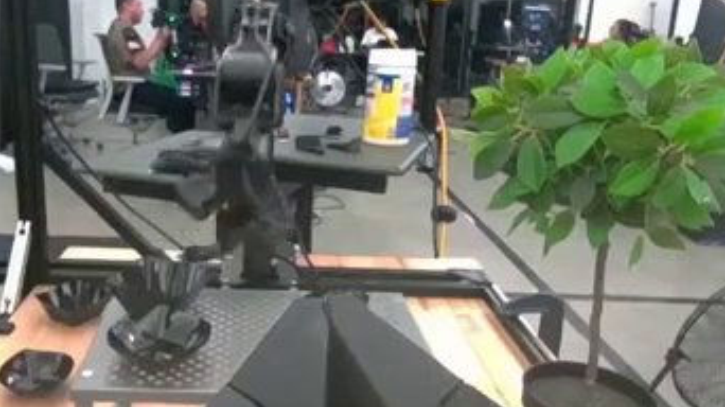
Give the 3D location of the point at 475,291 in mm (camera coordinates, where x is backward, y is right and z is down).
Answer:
(-1126, 173, 139)

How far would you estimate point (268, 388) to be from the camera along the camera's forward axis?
0.072 m

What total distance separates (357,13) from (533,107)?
1179 mm

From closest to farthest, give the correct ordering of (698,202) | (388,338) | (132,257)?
1. (388,338)
2. (698,202)
3. (132,257)

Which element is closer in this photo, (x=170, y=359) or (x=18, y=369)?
(x=170, y=359)

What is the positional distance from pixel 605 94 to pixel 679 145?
0.063 m

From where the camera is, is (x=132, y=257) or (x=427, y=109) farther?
(x=427, y=109)

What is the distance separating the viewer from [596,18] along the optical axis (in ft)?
18.942

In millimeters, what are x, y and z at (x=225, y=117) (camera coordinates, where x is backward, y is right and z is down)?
(-781, -159, -99)

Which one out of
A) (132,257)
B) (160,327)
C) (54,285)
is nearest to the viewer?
(160,327)

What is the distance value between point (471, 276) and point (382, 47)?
27.46 inches

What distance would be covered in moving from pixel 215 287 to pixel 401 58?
923 millimetres

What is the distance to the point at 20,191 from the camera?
38.73 inches

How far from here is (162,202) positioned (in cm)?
145.9

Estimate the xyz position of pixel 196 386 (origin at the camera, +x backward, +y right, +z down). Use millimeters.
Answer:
(-546, -136, 149)

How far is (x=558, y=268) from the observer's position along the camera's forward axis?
3654 mm

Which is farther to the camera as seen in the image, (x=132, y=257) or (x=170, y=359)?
(x=132, y=257)

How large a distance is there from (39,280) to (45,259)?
0.119 ft

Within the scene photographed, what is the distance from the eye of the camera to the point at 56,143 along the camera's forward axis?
40.03 inches

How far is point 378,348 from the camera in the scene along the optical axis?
0.281 ft

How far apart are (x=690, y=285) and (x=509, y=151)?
3381 millimetres

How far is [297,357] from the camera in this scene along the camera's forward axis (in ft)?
0.266

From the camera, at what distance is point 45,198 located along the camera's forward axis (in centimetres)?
102.1
